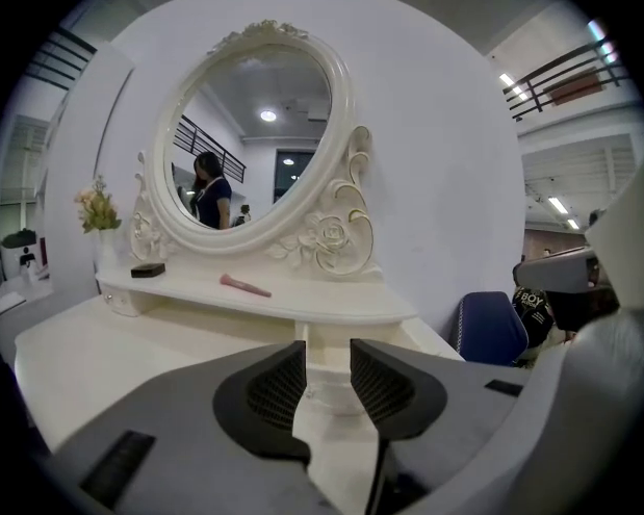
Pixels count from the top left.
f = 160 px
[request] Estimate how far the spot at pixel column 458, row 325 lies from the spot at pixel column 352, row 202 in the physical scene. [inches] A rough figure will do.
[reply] About 17 inches, straight-line.
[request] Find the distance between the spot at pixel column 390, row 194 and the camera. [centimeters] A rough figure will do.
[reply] About 33 centimeters from the camera.
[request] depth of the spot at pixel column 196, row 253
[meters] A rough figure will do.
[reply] The camera is 0.31 meters from the spot at pixel column 196, row 253.
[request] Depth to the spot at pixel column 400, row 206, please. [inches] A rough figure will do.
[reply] Around 13 inches.
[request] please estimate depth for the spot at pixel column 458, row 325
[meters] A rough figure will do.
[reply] About 0.33 meters.
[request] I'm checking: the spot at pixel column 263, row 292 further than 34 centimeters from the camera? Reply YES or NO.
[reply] NO
